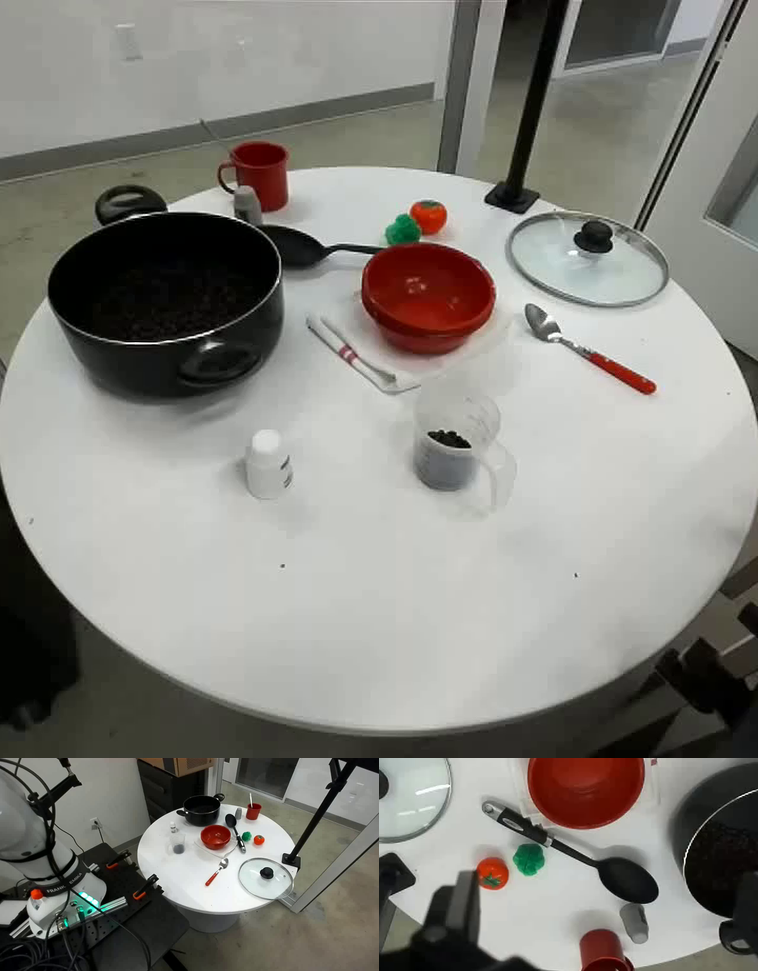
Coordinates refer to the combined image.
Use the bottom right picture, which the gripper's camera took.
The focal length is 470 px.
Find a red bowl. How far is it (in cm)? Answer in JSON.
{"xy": [587, 772], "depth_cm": 71.1}
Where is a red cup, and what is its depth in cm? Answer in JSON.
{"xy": [602, 956], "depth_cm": 83.6}
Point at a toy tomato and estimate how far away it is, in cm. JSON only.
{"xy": [492, 872], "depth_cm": 80.1}
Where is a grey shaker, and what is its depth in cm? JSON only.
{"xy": [635, 923], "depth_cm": 83.9}
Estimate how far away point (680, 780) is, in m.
0.747
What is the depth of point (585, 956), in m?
0.864
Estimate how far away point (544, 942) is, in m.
0.939
